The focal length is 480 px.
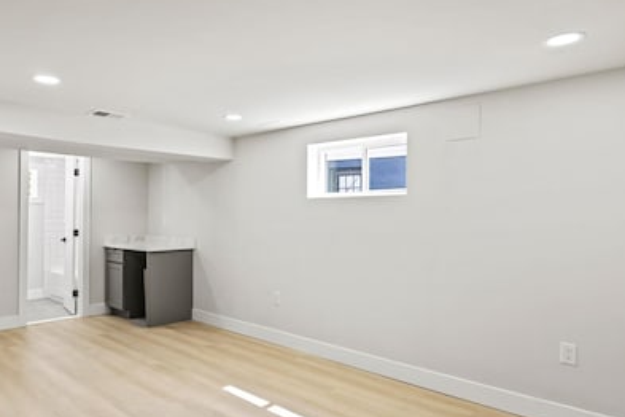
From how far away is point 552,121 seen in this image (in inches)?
124

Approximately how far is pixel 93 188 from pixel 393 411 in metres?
4.43

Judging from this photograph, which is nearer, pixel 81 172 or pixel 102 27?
pixel 102 27

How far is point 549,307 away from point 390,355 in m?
1.25

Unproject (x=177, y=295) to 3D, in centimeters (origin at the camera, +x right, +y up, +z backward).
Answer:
(-160, -102, -542)

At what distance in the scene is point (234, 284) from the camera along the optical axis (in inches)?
203

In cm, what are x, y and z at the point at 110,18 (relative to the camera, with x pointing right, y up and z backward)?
(-90, 84, -206)

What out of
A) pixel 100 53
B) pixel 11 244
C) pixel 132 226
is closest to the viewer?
pixel 100 53

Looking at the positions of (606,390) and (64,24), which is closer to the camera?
(64,24)

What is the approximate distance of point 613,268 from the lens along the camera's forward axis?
9.62 feet

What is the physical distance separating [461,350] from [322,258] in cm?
143

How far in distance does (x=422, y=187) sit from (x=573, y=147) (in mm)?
1014

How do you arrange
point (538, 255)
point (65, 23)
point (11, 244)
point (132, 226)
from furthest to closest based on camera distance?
1. point (132, 226)
2. point (11, 244)
3. point (538, 255)
4. point (65, 23)

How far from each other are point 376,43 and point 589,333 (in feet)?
6.97

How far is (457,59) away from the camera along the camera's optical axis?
8.97ft

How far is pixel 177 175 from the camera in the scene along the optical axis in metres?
5.87

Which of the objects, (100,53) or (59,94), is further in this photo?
(59,94)

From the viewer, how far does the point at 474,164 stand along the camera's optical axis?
11.4 ft

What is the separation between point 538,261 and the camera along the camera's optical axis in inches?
125

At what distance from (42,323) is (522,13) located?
17.7 ft

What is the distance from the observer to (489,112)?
3.43 metres

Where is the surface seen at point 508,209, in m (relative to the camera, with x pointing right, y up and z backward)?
(1.29, -0.01, -3.32)

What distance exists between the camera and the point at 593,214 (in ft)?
9.83
